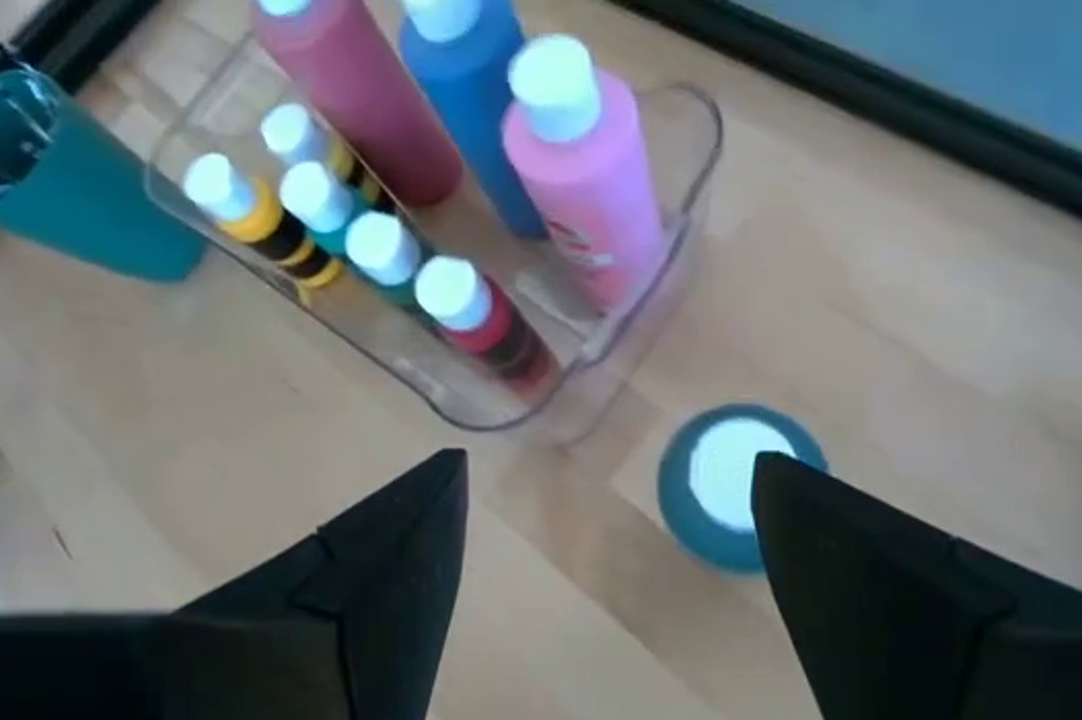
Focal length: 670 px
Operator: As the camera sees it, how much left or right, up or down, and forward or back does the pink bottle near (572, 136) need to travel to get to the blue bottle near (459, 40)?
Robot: 4.3 centimetres left / 4.7 centimetres up / 2.8 centimetres forward
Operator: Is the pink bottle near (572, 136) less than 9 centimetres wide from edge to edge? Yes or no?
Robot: yes
